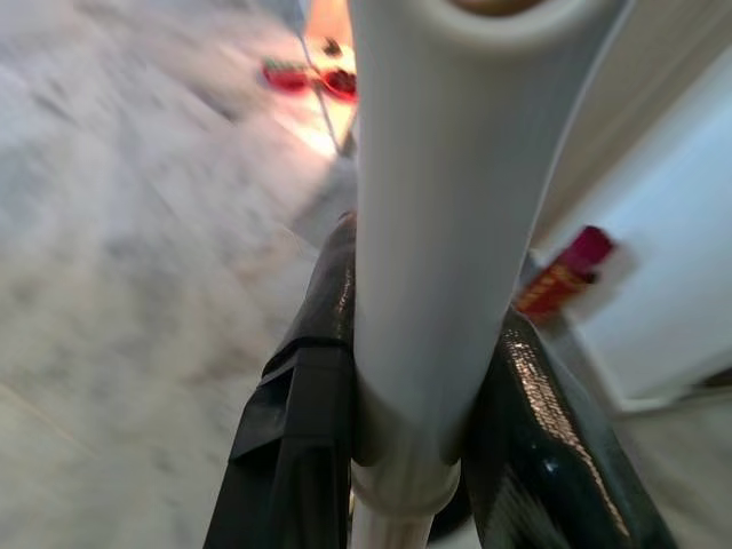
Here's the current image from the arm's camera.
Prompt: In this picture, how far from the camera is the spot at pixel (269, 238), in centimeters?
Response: Around 101.6 centimeters

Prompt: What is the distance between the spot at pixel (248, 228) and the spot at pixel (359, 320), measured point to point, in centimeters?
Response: Around 99.1 centimeters

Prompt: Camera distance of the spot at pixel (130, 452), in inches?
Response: Around 30.0 inches

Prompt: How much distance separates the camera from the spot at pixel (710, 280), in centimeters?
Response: Around 84.0 centimeters

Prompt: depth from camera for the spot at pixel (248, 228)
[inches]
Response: Around 39.9 inches

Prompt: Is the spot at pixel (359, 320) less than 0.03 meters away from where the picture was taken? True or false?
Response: False

